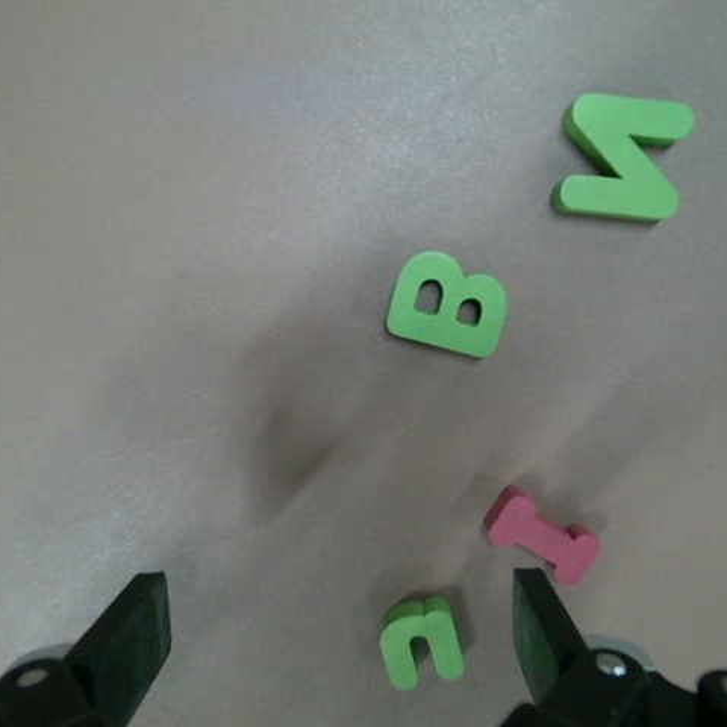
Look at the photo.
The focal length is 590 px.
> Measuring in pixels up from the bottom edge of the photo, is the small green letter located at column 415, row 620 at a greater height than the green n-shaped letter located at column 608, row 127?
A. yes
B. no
B
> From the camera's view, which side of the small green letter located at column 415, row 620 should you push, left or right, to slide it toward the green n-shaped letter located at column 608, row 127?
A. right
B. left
B
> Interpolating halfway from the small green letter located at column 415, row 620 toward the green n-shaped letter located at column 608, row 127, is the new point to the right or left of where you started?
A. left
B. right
B
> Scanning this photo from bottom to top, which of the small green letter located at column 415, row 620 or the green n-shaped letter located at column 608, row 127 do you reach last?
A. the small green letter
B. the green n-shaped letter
B
